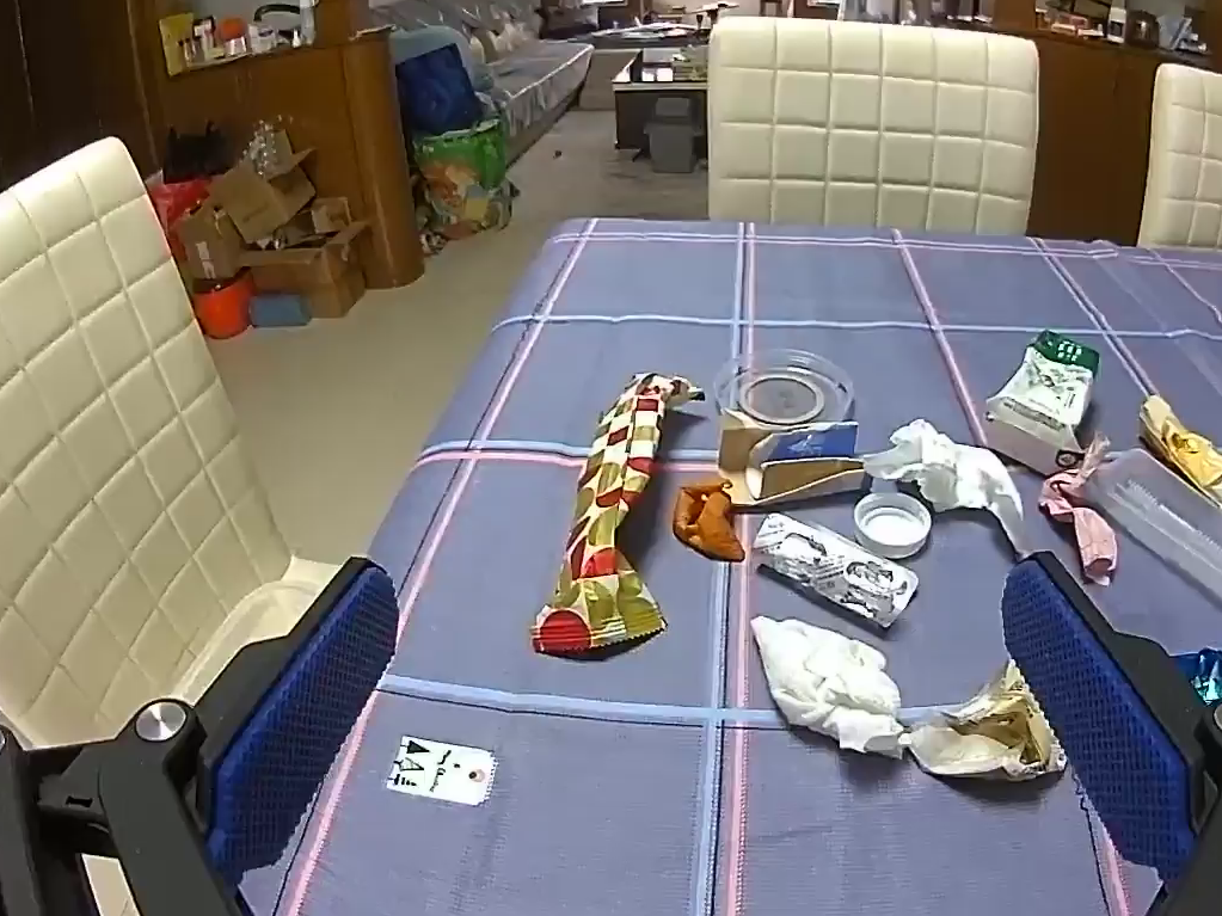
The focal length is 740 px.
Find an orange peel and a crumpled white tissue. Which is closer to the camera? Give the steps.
Orange peel: at (710, 521), depth ≈ 35.5 cm
Crumpled white tissue: at (824, 682), depth ≈ 26.7 cm
Depths: 26.7 < 35.5
Answer: crumpled white tissue
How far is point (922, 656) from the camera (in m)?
0.300
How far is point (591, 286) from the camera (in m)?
0.611
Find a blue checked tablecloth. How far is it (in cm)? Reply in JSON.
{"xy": [583, 889], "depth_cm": 21.1}
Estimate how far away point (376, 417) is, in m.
1.738
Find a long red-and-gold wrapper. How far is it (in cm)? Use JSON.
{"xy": [612, 515], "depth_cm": 32.6}
